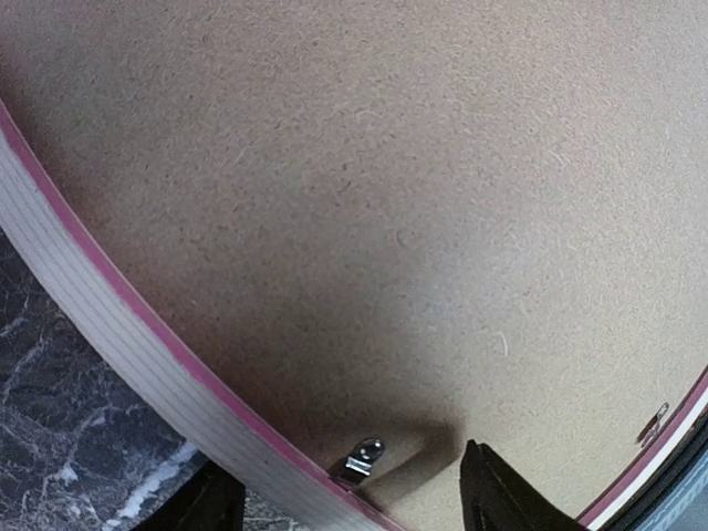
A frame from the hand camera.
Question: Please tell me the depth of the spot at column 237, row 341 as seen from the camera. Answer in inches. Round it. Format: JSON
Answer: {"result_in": 3}

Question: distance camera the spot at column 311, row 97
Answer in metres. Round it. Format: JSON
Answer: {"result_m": 0.08}

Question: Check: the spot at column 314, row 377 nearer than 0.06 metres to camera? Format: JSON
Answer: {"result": false}

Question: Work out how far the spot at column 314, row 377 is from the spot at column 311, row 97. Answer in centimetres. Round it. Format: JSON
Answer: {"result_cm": 6}

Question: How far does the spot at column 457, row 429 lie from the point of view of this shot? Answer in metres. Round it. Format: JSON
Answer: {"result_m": 0.10}

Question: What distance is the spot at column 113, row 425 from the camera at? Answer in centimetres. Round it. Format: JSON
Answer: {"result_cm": 9}

